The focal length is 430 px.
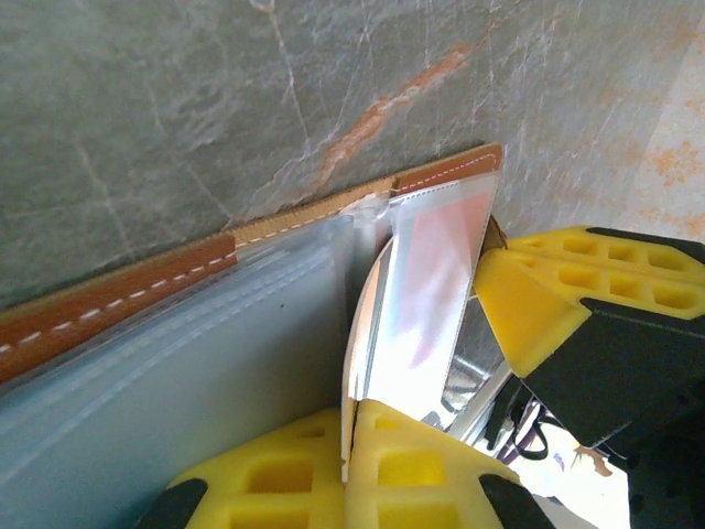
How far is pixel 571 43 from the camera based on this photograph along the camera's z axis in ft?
0.527

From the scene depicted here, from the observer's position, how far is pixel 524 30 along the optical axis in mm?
125

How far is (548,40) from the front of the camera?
141 mm

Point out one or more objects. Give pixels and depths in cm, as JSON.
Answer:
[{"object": "stitched brown cover", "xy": [110, 298], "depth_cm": 5.5}]

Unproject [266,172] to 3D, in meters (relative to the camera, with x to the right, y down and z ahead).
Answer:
(-0.013, -0.015, 0.069)

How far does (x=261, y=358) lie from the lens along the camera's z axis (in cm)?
7.9

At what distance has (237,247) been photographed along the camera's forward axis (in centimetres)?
6.9

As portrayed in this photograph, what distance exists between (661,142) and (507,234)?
510 millimetres

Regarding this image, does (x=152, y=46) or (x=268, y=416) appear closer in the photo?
(x=152, y=46)

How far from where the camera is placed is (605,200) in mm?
394

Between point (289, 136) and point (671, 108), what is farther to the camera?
point (671, 108)

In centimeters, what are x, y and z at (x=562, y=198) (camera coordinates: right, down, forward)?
(12.5, -3.9, 25.0)

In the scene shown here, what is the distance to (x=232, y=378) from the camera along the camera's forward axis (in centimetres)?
7.4

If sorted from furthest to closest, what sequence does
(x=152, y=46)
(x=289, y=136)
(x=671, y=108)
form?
(x=671, y=108) > (x=289, y=136) > (x=152, y=46)

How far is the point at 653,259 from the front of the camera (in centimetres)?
14.0

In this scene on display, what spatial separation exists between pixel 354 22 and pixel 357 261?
0.046 meters

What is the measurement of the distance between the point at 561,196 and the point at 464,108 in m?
0.160
